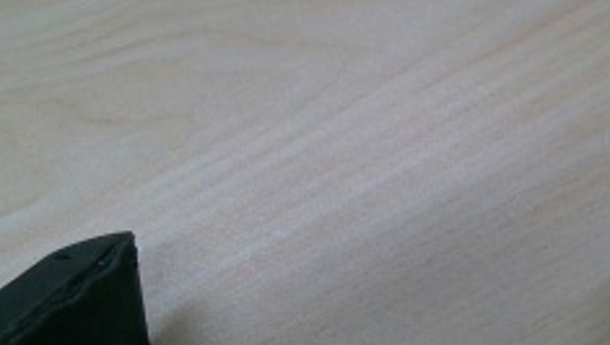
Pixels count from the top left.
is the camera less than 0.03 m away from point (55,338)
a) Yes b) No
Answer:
b
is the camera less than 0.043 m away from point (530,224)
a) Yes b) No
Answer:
b
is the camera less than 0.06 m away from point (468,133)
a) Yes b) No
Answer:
b
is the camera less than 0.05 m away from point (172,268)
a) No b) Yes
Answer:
a
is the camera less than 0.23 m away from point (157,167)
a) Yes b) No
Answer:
a
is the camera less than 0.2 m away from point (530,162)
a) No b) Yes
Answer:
b
